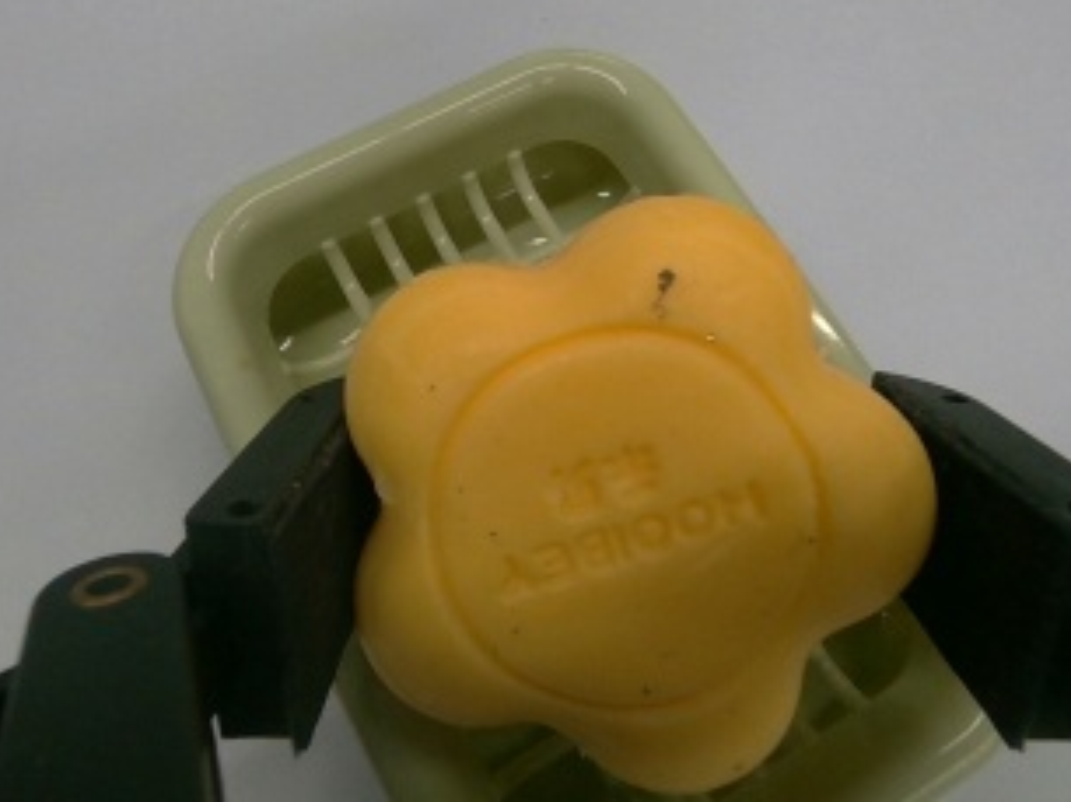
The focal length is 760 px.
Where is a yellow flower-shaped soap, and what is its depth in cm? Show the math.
Pixel: (659, 485)
Endpoints: (447, 271), (776, 737)
Size in pixels = sqrt((776 - 447)^2 + (737 - 271)^2) = 570 px
Real size: about 5.5 cm
Distance from the camera = focal length * real size / size in pixels = 760 * 5.5 / 570 = 7.3 cm
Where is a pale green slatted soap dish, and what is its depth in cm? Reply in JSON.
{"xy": [488, 169], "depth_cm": 13.0}
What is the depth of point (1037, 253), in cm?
15.0
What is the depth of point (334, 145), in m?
0.119
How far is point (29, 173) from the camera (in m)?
0.152
